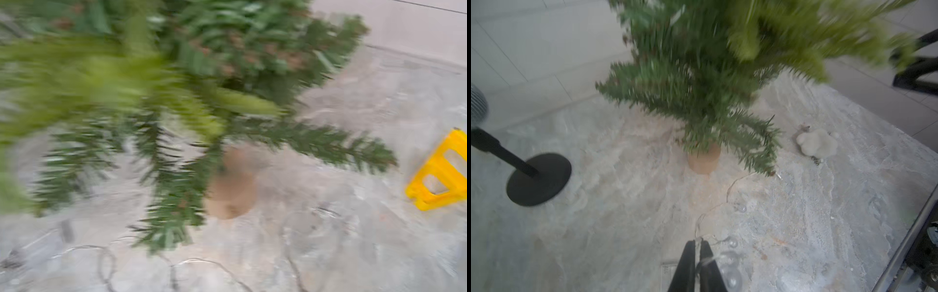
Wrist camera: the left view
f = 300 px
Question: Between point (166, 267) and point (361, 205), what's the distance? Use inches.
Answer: 9.8 in

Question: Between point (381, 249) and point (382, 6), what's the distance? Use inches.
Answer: 15.7 in

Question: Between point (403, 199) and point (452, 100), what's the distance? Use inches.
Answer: 7.7 in

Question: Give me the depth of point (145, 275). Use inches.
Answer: 14.3 in

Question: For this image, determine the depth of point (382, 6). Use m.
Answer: 0.504 m

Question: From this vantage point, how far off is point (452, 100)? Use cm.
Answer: 42.8 cm

